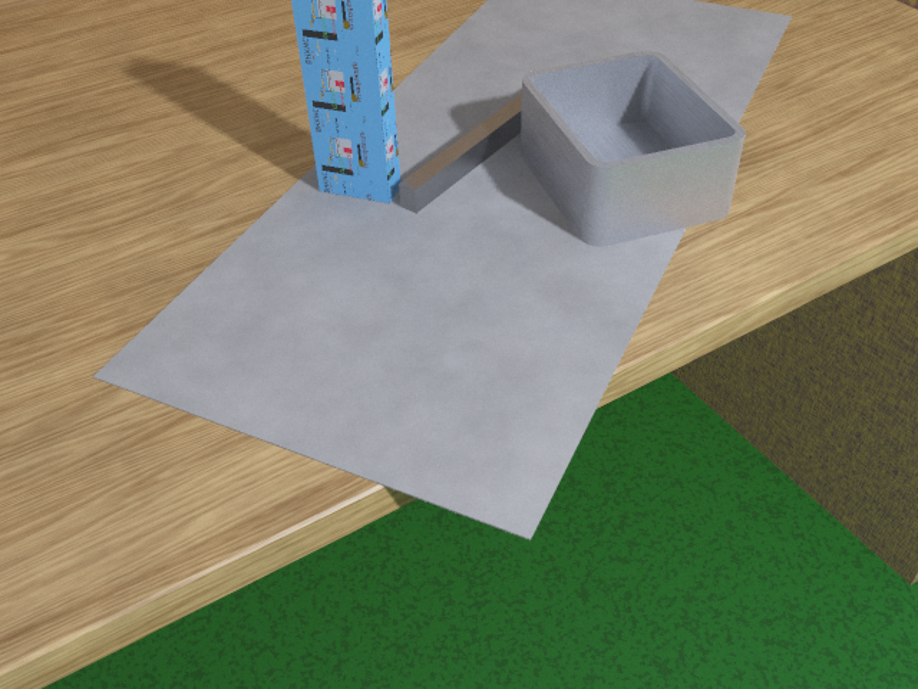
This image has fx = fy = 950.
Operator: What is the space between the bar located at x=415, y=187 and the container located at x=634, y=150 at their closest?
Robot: ~16mm
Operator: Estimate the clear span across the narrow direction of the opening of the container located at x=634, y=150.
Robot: ~107mm
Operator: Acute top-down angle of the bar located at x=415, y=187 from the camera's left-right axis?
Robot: ~53°
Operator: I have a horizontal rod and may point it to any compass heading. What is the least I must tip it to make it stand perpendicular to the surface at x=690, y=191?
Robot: ~0°
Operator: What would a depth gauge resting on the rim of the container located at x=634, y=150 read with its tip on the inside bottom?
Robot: ~60mm
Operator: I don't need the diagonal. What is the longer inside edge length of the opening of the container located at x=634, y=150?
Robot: ~133mm
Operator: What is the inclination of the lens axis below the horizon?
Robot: ~43°
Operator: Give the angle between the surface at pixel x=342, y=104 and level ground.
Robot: ~90°
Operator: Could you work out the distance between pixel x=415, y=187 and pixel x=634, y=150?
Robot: ~187mm
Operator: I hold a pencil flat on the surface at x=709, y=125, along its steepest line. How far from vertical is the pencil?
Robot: ~0°
